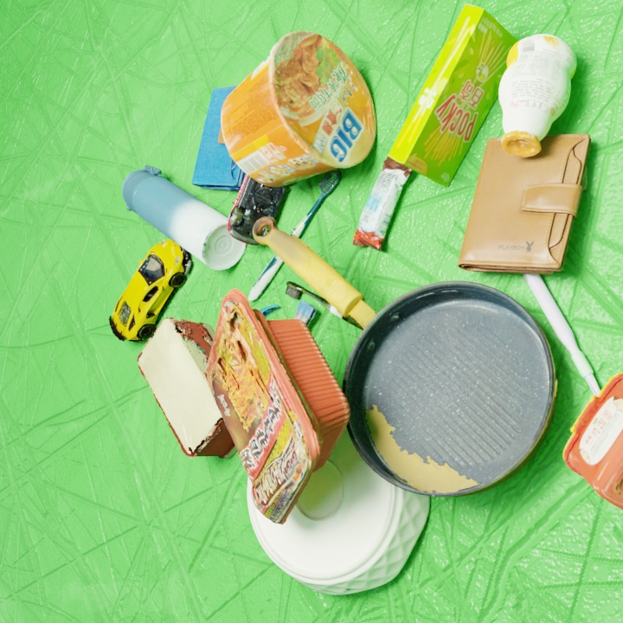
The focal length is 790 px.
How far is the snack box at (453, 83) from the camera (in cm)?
76.7
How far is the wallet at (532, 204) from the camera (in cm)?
72.5
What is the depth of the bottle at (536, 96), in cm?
71.6
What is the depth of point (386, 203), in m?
0.83
